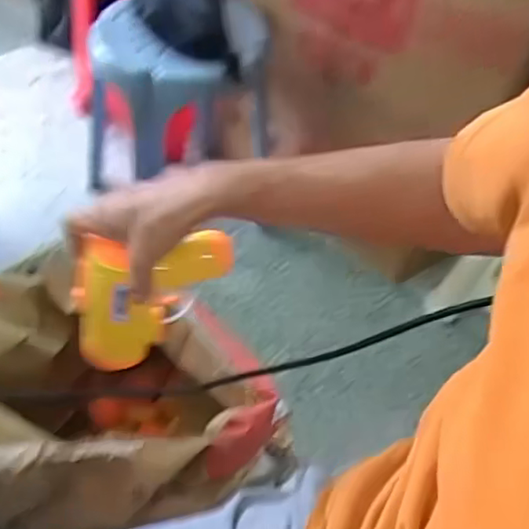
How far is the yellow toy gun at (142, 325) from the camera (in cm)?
52.9
